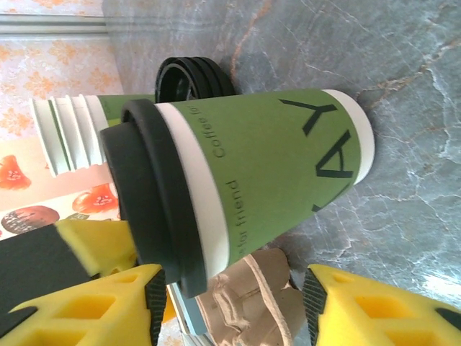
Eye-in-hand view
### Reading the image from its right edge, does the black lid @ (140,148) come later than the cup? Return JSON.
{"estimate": "yes"}

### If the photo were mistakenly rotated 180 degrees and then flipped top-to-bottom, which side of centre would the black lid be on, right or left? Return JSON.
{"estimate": "right"}

